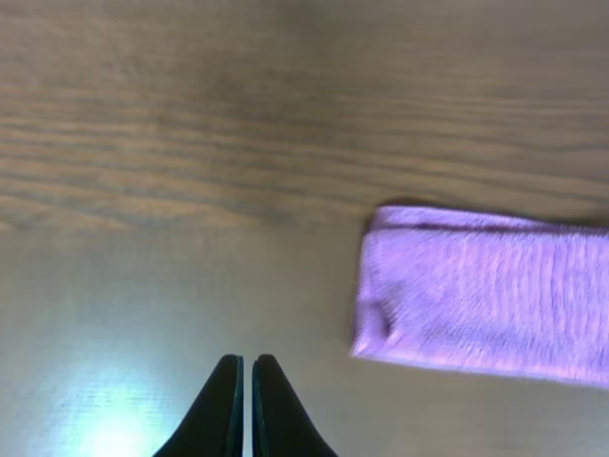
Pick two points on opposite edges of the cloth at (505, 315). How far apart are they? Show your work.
True size ~ 10.7 cm
Edge pixels: (499, 373), (516, 219)
Size in pixels = sqrt((516 - 499)**2 + (373 - 219)**2) = 155 px
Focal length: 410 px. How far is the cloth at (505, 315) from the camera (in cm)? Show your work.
Depth = focal length * true size / size in pixels = 410 * 10.7 / 155 = 28.3 cm
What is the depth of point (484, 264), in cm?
28.3
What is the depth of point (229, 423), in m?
0.064
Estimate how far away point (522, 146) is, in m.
0.296
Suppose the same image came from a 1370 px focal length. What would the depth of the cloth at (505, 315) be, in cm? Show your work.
Depth = focal length * true size / size in pixels = 1370 * 10.7 / 155 = 94.6 cm
